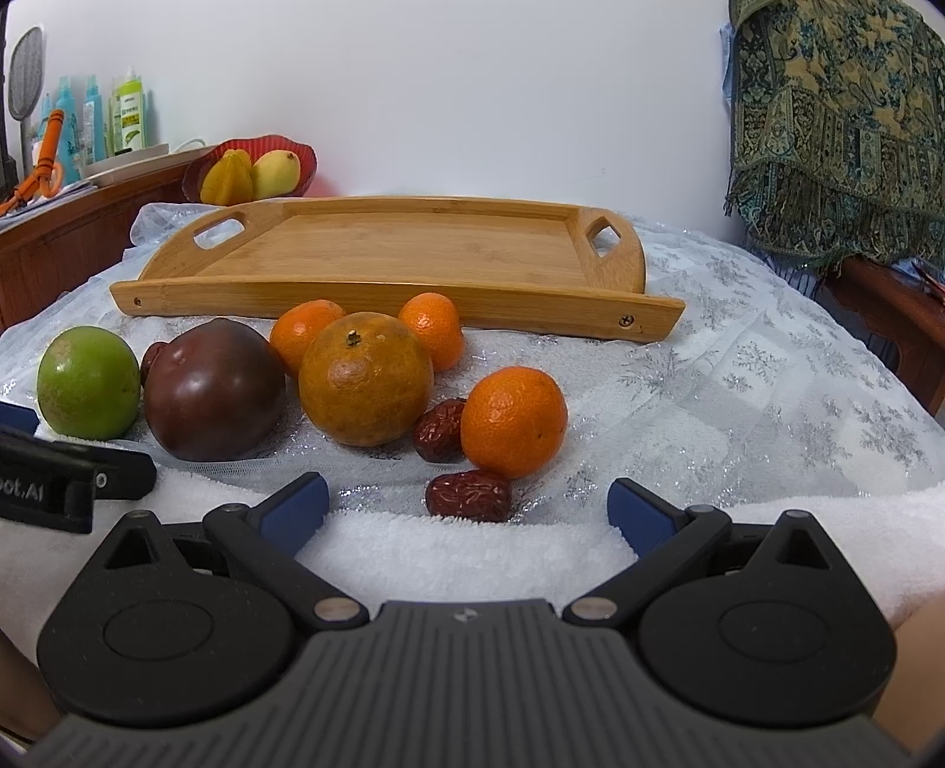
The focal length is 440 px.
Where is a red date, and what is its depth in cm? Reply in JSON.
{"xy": [469, 494], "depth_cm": 13.8}
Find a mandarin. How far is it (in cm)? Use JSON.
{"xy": [512, 428], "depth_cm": 14.3}
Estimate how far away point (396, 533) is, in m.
0.13
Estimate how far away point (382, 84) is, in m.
0.61
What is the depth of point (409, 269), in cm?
29.5
